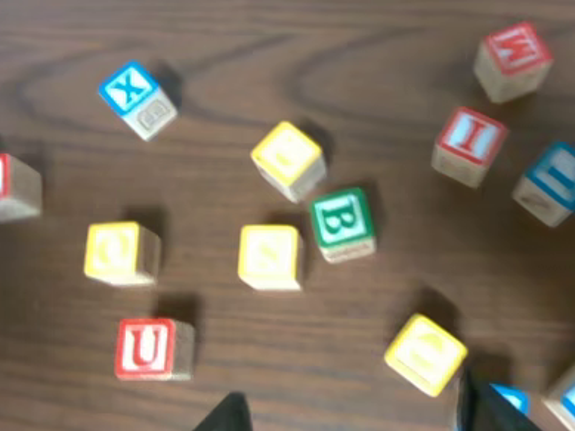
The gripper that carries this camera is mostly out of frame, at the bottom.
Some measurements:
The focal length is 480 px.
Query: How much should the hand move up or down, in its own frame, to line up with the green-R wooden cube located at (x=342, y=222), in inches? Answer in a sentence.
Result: The TCP, moving up or down in the tool frame to center on the green-R wooden cube located at (x=342, y=222), needs to go 1 inch down.
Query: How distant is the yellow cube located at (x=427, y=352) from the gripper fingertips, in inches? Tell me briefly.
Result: About 6 inches from the yellow cube located at (x=427, y=352).
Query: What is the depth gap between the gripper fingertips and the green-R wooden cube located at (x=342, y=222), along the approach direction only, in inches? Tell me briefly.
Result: Estimated 7 inches.
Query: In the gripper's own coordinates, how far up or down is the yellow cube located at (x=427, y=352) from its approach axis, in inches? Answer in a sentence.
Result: The gripper's vertical error to the yellow cube located at (x=427, y=352), expressed in its own frame, is 3 inches down.
